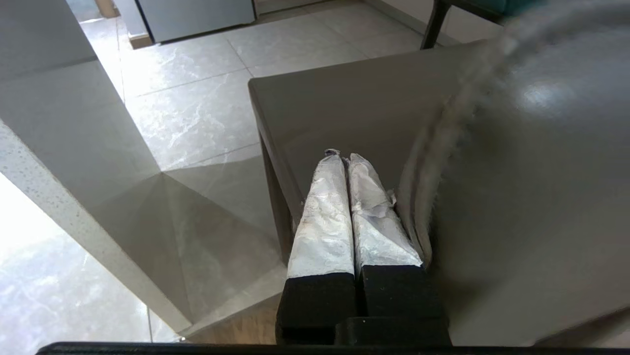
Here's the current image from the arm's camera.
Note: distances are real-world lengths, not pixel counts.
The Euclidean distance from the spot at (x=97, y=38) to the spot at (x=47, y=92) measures 200.8 cm.
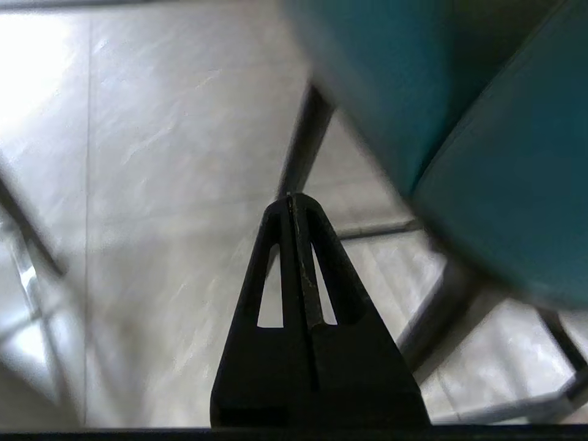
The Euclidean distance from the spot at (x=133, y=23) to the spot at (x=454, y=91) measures 152.6 cm.
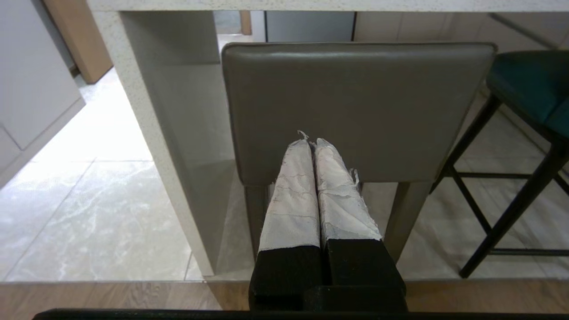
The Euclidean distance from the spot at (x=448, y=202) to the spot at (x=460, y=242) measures 19.6 cm.
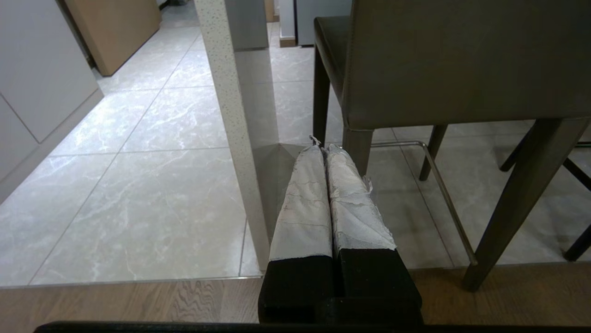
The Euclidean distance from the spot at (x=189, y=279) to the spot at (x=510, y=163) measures 116.3 cm.
